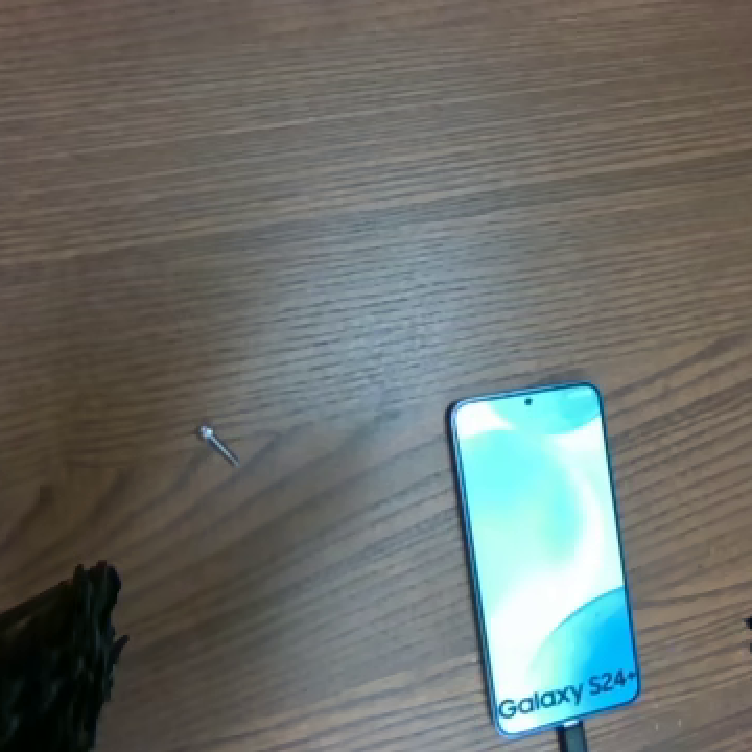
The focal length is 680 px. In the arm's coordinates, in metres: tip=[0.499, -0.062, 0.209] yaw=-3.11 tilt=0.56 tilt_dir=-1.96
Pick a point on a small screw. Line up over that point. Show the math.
Small screw: at (205, 429)
Going straight down, the gripper lands at: (320, 476)
Error right in the image ~ -0.048 m
Error up in the image ~ 0.021 m
Image right, in the arm's axes = (cos(yaw), sin(yaw)) = (cos(-3.11), sin(-3.11)) = (-1.000, -0.032)
Image up, in the arm's axes = (-sin(yaw), cos(yaw)) = (0.032, -1.000)
Move = error right * image right + error up * image up = -0.048 * (-1.000, -0.032) + 0.021 * (0.032, -1.000) = (0.049, -0.019) m
New position = tip + move = (0.499, -0.062) + (0.049, -0.019) = (0.548, -0.081) m
Distance to move = sqrt(0.049**2 + (-0.019)**2) = 0.053 m
Lined up before the move (within 0.02 m)? 0.053 >= 0.02, so no
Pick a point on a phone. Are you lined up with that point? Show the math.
Phone: at (527, 435)
Going straight down, the gripper lands at: (320, 476)
Error right in the image ~ 0.094 m
Error up in the image ~ 0.019 m
Image right, in the arm's axes = (cos(yaw), sin(yaw)) = (cos(-3.11), sin(-3.11)) = (-1.000, -0.032)
Image up, in the arm's axes = (-sin(yaw), cos(yaw)) = (0.032, -1.000)
Move = error right * image right + error up * image up = 0.094 * (-1.000, -0.032) + 0.019 * (0.032, -1.000) = (-0.093, -0.022) m
New position = tip + move = (0.499, -0.062) + (-0.093, -0.022) = (0.406, -0.084) m
Distance to move = sqrt((-0.093)**2 + (-0.022)**2) = 0.096 m
Lined up (within 0.02 m)? 0.096 >= 0.02, so no
